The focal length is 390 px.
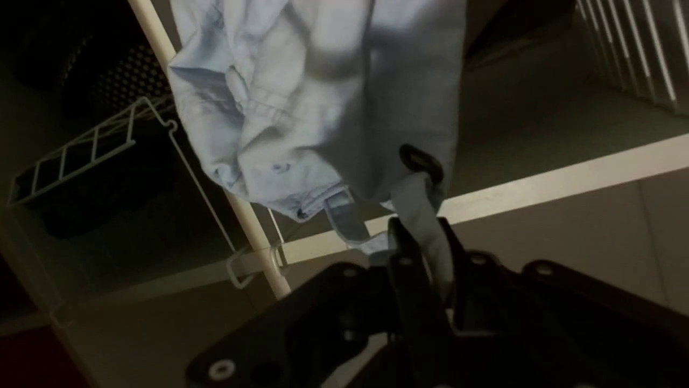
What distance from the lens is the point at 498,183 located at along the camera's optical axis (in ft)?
0.845

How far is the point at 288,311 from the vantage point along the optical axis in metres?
0.102

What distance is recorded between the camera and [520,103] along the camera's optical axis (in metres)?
0.423

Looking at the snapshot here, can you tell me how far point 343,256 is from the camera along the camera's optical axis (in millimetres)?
326

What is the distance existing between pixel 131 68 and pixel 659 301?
730 mm

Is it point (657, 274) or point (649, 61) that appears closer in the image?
point (649, 61)

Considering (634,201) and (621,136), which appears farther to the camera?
(634,201)

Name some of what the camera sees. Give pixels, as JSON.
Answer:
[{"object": "cap", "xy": [312, 102]}]

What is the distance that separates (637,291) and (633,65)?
15.93 inches

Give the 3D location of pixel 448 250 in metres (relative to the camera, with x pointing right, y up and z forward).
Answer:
(0.035, -0.019, 0.136)

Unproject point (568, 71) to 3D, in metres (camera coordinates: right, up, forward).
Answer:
(0.227, 0.128, 0.405)

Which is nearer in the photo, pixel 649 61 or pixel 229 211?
pixel 649 61

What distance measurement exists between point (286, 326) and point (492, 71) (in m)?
0.408

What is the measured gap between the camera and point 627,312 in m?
0.100

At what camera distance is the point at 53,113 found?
46.3 cm

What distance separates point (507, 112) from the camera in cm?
42.5

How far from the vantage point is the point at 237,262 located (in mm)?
340

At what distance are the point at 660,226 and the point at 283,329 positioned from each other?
604 mm
